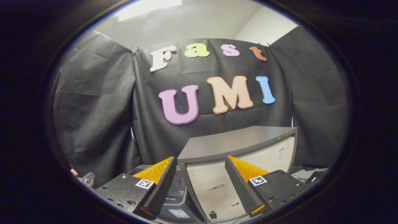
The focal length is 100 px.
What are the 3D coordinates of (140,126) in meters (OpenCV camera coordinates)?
(-0.456, 0.089, 0.656)

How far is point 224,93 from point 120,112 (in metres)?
0.75

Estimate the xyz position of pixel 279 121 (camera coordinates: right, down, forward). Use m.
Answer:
(0.712, 0.050, 0.726)

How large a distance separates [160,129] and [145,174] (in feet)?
2.23

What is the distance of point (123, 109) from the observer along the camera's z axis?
563mm

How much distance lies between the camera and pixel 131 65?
2.176 feet

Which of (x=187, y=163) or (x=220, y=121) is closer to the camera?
(x=187, y=163)

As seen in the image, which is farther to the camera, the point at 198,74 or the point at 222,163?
the point at 198,74

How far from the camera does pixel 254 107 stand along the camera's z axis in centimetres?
72.3

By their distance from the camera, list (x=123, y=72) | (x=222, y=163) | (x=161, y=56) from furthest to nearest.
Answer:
(x=161, y=56) → (x=123, y=72) → (x=222, y=163)

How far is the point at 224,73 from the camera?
0.73 metres

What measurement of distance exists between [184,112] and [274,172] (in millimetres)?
688

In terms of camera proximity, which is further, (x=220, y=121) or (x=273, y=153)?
(x=220, y=121)

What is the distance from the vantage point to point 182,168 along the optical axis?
0.20 m

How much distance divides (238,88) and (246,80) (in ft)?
0.43

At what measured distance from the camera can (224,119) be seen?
0.71 meters

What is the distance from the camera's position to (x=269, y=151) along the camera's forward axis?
212 millimetres

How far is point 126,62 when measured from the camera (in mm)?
612

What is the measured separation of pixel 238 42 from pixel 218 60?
18.88 inches

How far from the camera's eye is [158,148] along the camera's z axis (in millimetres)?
698

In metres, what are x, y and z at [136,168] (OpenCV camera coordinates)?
(-0.443, 0.404, 0.499)

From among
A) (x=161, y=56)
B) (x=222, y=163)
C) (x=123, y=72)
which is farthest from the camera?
(x=161, y=56)

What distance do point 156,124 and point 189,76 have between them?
48.5cm
